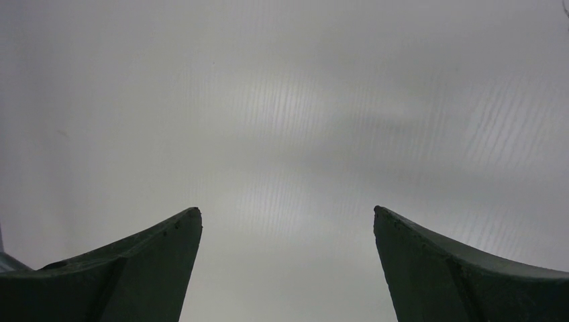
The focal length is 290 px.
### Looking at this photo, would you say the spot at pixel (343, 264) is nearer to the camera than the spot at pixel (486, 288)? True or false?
false

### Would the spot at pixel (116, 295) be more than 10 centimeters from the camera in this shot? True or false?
false

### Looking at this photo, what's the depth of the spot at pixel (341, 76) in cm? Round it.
24 centimeters

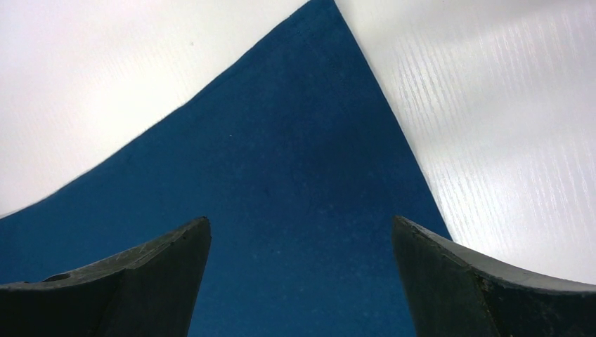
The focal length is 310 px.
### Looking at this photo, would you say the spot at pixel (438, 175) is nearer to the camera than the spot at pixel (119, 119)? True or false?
true

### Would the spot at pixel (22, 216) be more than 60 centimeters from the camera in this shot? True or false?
false

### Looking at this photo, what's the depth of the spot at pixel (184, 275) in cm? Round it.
12 centimeters

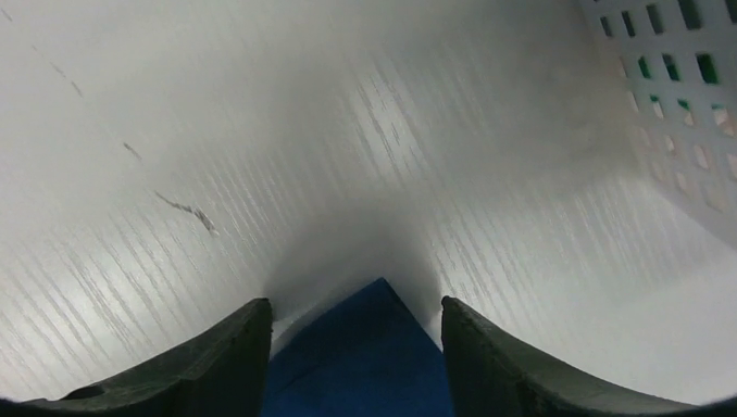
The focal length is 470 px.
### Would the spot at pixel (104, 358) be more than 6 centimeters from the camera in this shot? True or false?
true

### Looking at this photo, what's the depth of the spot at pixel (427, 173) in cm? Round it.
15 centimeters

